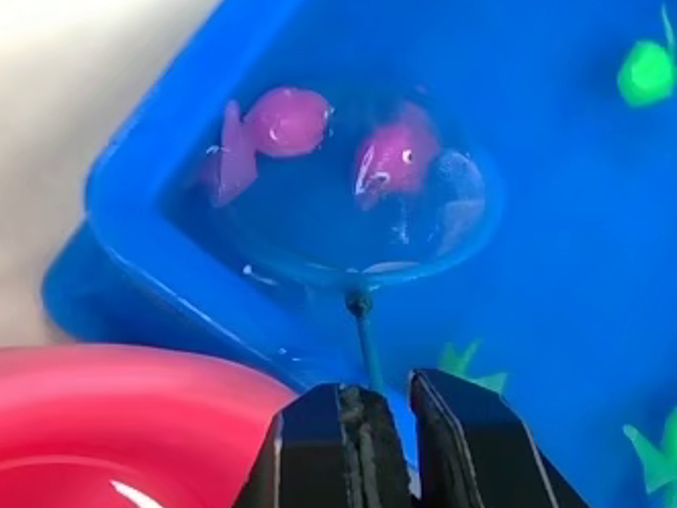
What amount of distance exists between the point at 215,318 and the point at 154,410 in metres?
0.018

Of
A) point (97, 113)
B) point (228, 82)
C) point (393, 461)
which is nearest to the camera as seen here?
point (393, 461)

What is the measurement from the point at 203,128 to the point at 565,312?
0.417 feet

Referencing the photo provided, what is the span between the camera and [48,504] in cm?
15.1

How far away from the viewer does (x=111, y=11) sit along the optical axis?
7.90 inches

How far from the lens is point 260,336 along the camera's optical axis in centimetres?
13.0

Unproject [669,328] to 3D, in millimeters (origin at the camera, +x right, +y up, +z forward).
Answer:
(101, -23, 240)

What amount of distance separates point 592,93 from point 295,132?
0.339 feet

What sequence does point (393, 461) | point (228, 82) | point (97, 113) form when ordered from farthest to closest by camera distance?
point (97, 113)
point (228, 82)
point (393, 461)

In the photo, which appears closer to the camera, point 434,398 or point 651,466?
point 434,398

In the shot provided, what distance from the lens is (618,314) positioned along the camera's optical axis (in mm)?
232

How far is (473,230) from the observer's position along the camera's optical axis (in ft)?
0.698

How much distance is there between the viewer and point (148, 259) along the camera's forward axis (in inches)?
4.97

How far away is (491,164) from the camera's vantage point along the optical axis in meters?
0.222

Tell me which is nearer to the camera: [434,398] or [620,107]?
[434,398]

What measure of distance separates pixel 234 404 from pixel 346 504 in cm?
6.2

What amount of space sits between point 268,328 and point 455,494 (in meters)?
0.068

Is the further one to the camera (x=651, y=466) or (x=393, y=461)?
(x=651, y=466)

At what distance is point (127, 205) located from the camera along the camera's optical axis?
12.8 centimetres

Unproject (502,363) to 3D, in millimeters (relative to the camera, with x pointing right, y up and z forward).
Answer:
(44, -29, 210)

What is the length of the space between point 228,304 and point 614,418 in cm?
14.0

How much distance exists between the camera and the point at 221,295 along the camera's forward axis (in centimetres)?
13.0

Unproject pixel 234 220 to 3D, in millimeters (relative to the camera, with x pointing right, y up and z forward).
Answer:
(-25, 8, 193)
